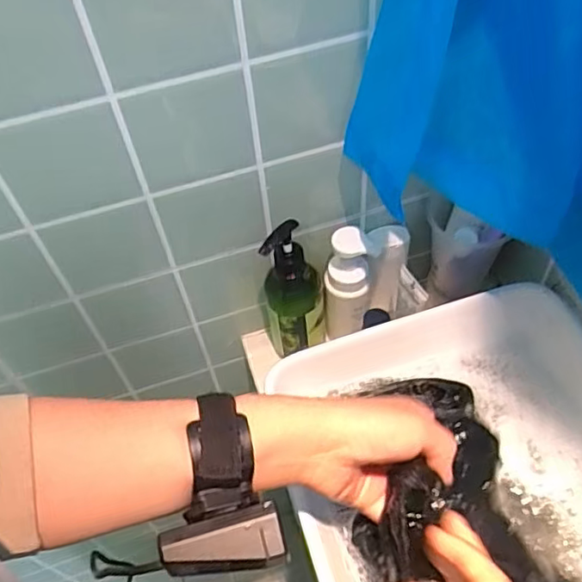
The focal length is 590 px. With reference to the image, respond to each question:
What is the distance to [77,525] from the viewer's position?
1.028 ft

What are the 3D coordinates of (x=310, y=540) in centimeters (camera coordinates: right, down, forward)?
(1.5, 18.9, 45.0)

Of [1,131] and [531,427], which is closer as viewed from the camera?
[1,131]

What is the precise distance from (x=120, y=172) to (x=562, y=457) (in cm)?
43.8

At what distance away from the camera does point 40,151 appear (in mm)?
433

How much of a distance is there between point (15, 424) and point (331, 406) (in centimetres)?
17.4

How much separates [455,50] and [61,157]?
29.3 centimetres

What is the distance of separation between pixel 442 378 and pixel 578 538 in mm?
168

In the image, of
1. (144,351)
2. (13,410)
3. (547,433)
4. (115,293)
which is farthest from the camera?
(144,351)

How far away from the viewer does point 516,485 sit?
19.57 inches

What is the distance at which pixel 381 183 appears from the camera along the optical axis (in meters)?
0.458

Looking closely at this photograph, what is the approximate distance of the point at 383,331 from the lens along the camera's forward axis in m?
0.545

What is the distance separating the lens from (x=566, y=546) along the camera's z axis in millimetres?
475

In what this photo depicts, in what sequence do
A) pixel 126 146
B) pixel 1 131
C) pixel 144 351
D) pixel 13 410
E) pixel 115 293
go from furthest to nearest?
pixel 144 351, pixel 115 293, pixel 126 146, pixel 1 131, pixel 13 410

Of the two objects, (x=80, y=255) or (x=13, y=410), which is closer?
(x=13, y=410)

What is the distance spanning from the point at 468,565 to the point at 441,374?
257 millimetres

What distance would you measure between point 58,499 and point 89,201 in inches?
10.20

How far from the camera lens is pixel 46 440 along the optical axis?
304 millimetres

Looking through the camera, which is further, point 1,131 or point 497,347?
point 497,347

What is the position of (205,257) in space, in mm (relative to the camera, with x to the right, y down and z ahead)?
(-84, -32, 579)

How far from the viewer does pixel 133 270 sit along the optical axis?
0.565m

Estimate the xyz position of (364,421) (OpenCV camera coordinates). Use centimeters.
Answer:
(4.4, 7.8, 35.7)

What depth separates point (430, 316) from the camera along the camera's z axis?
55.6 cm
